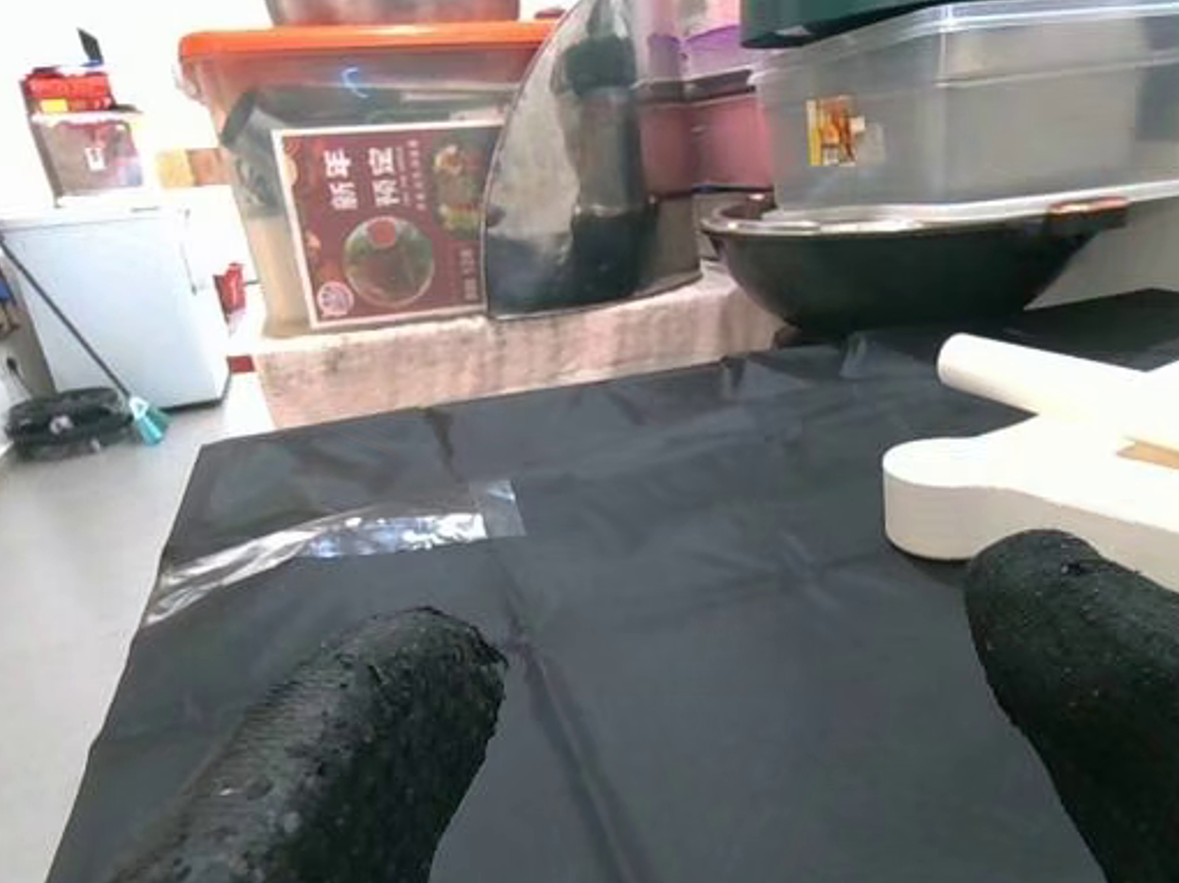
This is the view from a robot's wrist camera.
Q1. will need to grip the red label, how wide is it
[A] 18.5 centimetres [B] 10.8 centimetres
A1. [A] 18.5 centimetres

